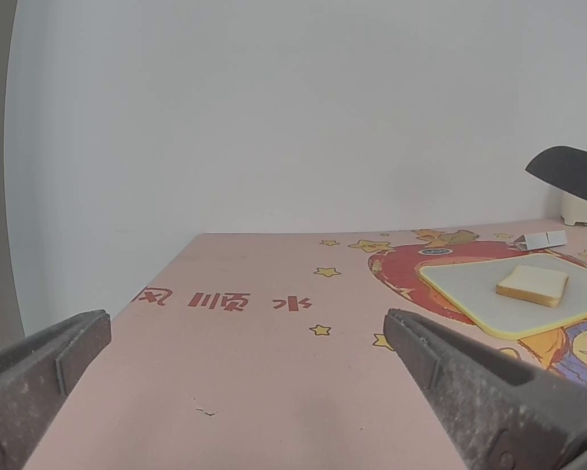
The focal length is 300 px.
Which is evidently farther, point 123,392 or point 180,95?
point 180,95

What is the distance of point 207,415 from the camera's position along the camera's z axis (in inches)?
6.68

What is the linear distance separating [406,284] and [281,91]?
1.435 feet

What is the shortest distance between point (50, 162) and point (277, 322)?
2.094 ft

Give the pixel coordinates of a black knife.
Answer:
[583, 174]

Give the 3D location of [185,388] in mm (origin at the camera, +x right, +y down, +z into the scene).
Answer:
(-70, 110, 190)

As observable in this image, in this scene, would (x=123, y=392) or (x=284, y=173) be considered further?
(x=284, y=173)

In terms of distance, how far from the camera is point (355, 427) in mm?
169

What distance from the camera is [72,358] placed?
0.072 metres

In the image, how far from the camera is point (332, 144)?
60.0 centimetres

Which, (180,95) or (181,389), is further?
(180,95)

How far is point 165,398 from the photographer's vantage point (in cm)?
17.7

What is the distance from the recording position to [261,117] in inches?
22.46

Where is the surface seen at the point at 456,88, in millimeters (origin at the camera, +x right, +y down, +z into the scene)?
(397, -324, 605)

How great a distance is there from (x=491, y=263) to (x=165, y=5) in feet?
2.635

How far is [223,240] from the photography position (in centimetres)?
56.6

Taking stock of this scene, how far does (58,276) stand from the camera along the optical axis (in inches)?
23.26

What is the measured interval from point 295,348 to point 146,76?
0.591 meters
